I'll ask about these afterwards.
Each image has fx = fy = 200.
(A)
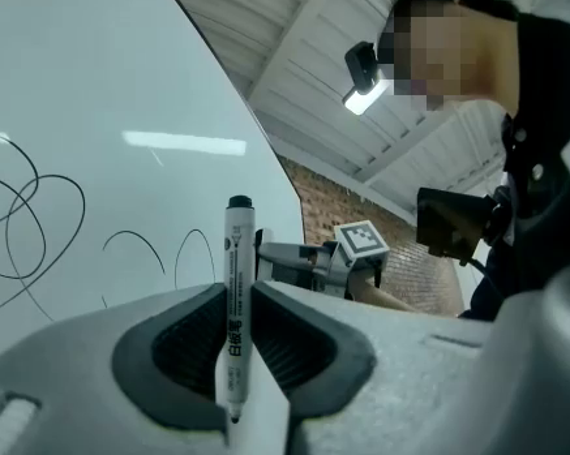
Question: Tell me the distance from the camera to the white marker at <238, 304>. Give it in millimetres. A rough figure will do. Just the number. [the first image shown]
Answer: 102

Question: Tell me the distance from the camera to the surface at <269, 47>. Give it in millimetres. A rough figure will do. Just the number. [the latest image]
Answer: 1167

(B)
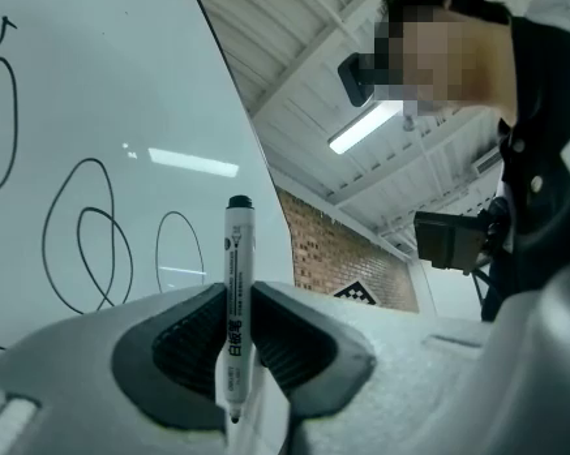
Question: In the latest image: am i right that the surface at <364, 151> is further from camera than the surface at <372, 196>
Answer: No

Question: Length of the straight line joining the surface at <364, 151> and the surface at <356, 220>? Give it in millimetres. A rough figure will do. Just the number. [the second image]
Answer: 1444

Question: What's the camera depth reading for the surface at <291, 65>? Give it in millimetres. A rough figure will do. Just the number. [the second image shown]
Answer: 1271

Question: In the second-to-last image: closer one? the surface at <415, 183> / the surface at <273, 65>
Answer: surface at <273, 65>

